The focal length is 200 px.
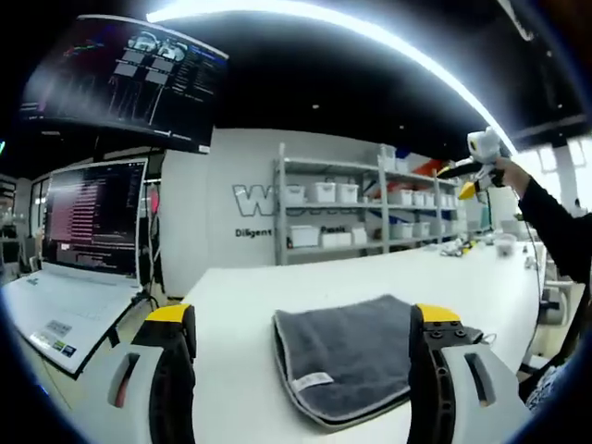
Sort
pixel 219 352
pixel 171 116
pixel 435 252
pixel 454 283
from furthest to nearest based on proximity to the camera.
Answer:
pixel 435 252 > pixel 454 283 > pixel 171 116 > pixel 219 352

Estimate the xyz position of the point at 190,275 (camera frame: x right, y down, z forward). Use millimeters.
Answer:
(-1524, 754, 2369)

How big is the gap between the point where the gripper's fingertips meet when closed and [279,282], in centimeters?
71.5

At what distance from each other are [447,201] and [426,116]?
6.102 ft

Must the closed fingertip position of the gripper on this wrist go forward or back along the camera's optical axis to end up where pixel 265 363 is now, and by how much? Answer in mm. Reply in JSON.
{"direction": "forward", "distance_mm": 146}

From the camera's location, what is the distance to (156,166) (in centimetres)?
278.5

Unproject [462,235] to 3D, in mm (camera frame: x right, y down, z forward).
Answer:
(4150, 362, 3684)

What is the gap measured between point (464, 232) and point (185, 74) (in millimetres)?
5697

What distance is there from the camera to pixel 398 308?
0.429 metres

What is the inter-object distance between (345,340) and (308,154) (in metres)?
3.092

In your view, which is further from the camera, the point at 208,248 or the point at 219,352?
the point at 208,248

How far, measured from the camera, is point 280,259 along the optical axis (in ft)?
8.913

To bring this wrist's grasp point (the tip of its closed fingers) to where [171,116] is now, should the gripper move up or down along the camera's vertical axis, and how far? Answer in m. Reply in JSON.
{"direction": "up", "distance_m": 0.288}

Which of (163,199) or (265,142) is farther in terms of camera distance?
(265,142)

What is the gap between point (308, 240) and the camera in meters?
2.630

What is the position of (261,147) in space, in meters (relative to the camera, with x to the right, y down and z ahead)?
(-0.593, -1.150, 2.886)

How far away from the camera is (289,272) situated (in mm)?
1002

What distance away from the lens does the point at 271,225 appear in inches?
112.55

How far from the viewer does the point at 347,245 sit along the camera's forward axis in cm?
267.4

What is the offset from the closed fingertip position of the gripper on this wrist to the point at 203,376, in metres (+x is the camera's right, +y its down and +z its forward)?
(-0.147, 0.194, 0.083)

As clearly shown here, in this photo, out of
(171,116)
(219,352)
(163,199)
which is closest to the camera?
(219,352)

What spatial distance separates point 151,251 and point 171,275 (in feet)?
1.495

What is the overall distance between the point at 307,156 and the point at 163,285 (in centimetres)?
297.2

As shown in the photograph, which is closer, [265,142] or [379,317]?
[379,317]

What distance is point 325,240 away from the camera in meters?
2.702

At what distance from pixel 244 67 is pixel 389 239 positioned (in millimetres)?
3348

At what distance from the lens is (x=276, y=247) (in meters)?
2.808
